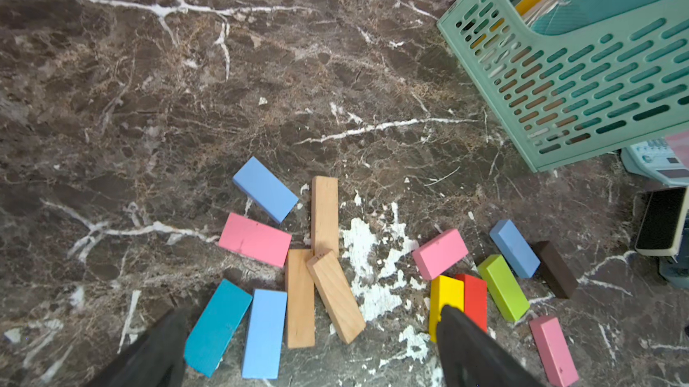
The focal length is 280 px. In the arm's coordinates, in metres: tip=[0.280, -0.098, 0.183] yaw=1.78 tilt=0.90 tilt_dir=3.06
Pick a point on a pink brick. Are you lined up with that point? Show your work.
Pink brick: at (260, 242)
Where the gripper would land if lowered straight down: (250, 297)
Gap right in the picture ≈ 0.005 m
Gap up in the picture ≈ 0.043 m
Picture right, in the arm's axes = (cos(yaw), sin(yaw)) = (cos(1.78), sin(1.78)) = (-0.208, 0.978)
Picture up, in the arm's axes = (-sin(yaw), cos(yaw)) = (-0.978, -0.208)
Move = gap right × picture right + gap up × picture up = 0.005 × (-0.208, 0.978) + 0.043 × (-0.978, -0.208) = (-0.043, -0.004) m
Goal = tip + move = (0.280, -0.098) + (-0.043, -0.004) = (0.237, -0.102) m
Distance to move = √((-0.043)² + (-0.004)²) = 0.043 m
Lined up (within 0.02 m)? 0.043 ≥ 0.02, so no
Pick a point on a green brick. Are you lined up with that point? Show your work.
Green brick: at (512, 304)
Where the gripper would land if lowered straight down: (250, 297)
Gap right in the picture ≈ 0.289 m
Gap up in the picture ≈ -0.011 m
Picture right, in the arm's axes = (cos(yaw), sin(yaw)) = (cos(1.78), sin(1.78)) = (-0.208, 0.978)
Picture up, in the arm's axes = (-sin(yaw), cos(yaw)) = (-0.978, -0.208)
Move = gap right × picture right + gap up × picture up = 0.289 × (-0.208, 0.978) + (-0.011) × (-0.978, -0.208) = (-0.049, 0.285) m
Goal = tip + move = (0.280, -0.098) + (-0.049, 0.285) = (0.231, 0.187) m
Distance to move = √((-0.049)² + 0.285²) = 0.289 m
Lined up (within 0.02 m)? 0.289 ≥ 0.02, so no
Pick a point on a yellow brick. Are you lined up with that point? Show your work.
Yellow brick: at (447, 286)
Where the gripper would land if lowered straight down: (250, 297)
Gap right in the picture ≈ 0.202 m
Gap up in the picture ≈ 0.006 m
Picture right, in the arm's axes = (cos(yaw), sin(yaw)) = (cos(1.78), sin(1.78)) = (-0.208, 0.978)
Picture up, in the arm's axes = (-sin(yaw), cos(yaw)) = (-0.978, -0.208)
Move = gap right × picture right + gap up × picture up = 0.202 × (-0.208, 0.978) + 0.006 × (-0.978, -0.208) = (-0.048, 0.196) m
Goal = tip + move = (0.280, -0.098) + (-0.048, 0.196) = (0.232, 0.098) m
Distance to move = √((-0.048)² + 0.196²) = 0.202 m
Lined up (within 0.02 m)? 0.202 ≥ 0.02, so no
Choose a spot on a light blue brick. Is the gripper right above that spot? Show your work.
Light blue brick: at (521, 257)
Where the gripper would land if lowered straight down: (250, 297)
Gap right in the picture ≈ 0.316 m
Gap up in the picture ≈ 0.036 m
Picture right, in the arm's axes = (cos(yaw), sin(yaw)) = (cos(1.78), sin(1.78)) = (-0.208, 0.978)
Picture up, in the arm's axes = (-sin(yaw), cos(yaw)) = (-0.978, -0.208)
Move = gap right × picture right + gap up × picture up = 0.316 × (-0.208, 0.978) + 0.036 × (-0.978, -0.208) = (-0.101, 0.302) m
Goal = tip + move = (0.280, -0.098) + (-0.101, 0.302) = (0.179, 0.204) m
Distance to move = √((-0.101)² + 0.302²) = 0.318 m
Lined up (within 0.02 m)? 0.318 ≥ 0.02, so no
